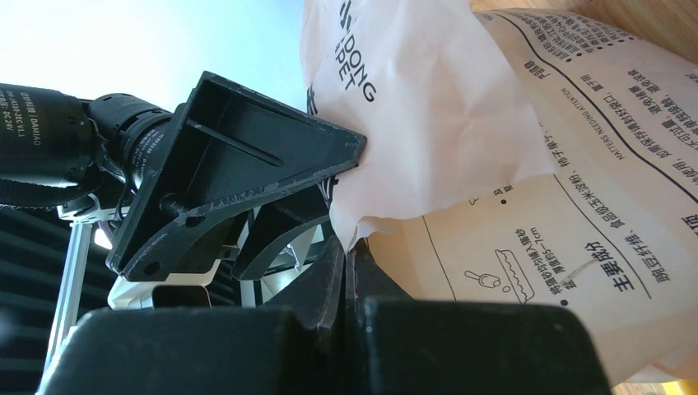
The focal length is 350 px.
Tell me the distance between the camera and the spot at 624,332.
a) 10.6 centimetres
b) 15.0 centimetres
a
please estimate depth for the spot at 155,20
a) 62.8 centimetres
b) 110.5 centimetres
a
Report the depth value at the spot at 421,114.
a) 26.1 centimetres
b) 12.3 centimetres
b
Depth of the spot at 123,127 from the viewer?
a) 4.9 centimetres
b) 20.8 centimetres
c) 10.1 centimetres
b
What distance is the spot at 65,20 from the camera at?
a) 117.6 centimetres
b) 59.8 centimetres
b
Give me the range from the camera to the spot at 127,115.
a) 21.1 centimetres
b) 42.2 centimetres
a
Guess how far the spot at 34,25 is from the lens.
a) 59.3 centimetres
b) 39.0 centimetres
a
